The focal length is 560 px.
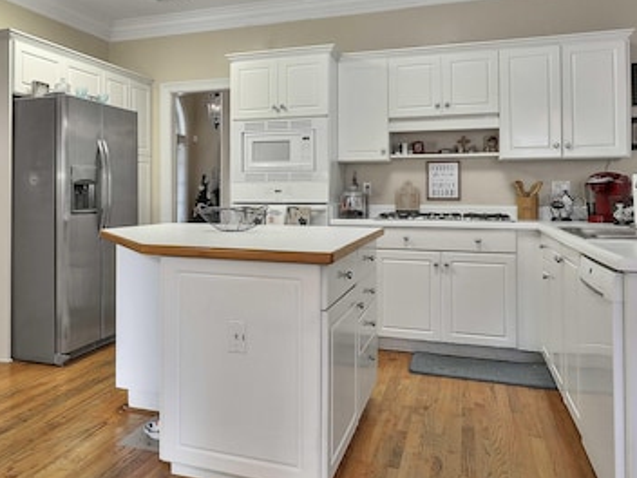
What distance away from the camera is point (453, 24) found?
444cm

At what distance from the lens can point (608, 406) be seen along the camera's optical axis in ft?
6.51

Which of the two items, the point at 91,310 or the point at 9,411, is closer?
the point at 9,411

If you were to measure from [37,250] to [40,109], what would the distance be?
94 cm

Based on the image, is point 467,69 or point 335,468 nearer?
point 335,468

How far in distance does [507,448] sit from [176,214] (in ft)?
12.0

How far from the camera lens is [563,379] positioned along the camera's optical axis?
297 cm

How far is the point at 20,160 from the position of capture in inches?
136

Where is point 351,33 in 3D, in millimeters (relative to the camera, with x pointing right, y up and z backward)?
(261, 1709, -4608)

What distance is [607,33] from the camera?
12.9ft

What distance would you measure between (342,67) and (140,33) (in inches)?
81.3

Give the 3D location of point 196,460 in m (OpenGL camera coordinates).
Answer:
(-0.47, -0.83, -2.10)

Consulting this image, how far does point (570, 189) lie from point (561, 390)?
1.85m

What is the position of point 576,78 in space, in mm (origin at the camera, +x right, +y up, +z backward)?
(1730, 1106, -4039)

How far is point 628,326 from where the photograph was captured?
184cm

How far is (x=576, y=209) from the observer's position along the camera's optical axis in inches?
167

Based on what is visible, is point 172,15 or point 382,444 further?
point 172,15

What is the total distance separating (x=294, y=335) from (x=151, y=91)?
151 inches

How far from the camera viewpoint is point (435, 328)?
4.02m

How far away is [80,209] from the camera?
3690mm

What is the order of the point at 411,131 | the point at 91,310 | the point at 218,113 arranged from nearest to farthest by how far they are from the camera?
1. the point at 91,310
2. the point at 411,131
3. the point at 218,113

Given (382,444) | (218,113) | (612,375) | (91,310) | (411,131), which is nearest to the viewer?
(612,375)

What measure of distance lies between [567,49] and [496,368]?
221 centimetres
